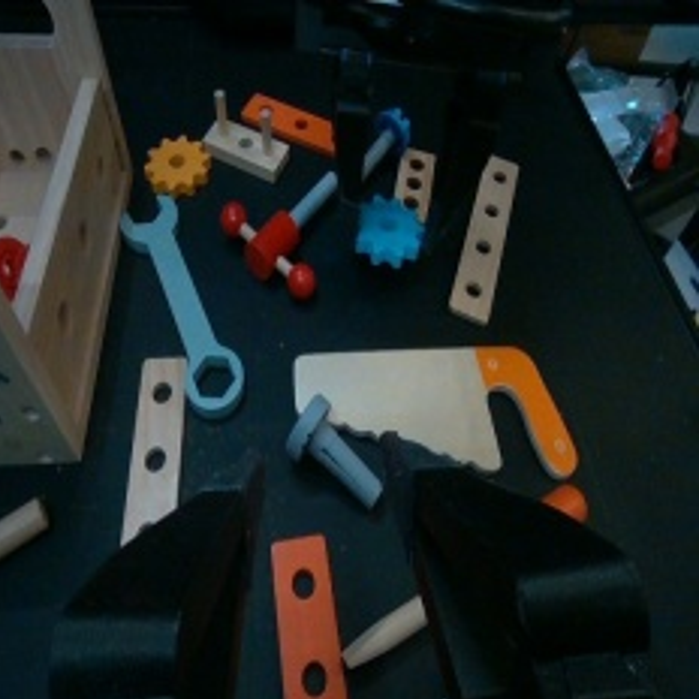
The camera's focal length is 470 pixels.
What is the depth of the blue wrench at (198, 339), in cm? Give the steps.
Real size ≈ 14.4 cm
Edge pixels: (151, 223), (228, 412)
Size in pixels = √((228 − 151)² + (412 − 223)²) = 204 px
Distance = focal length × real size / size in pixels = 470 × 14.4 / 204 = 33.2 cm
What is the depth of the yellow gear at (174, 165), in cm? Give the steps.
Real size ≈ 5.0 cm
Edge pixels: (149, 165), (209, 165)
Size in pixels = 209 − 149 = 60 px
Distance = focal length × real size / size in pixels = 470 × 5.0 / 60 = 39.2 cm
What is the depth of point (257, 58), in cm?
49.2
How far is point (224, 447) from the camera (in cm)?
29.5
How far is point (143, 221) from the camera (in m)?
0.375
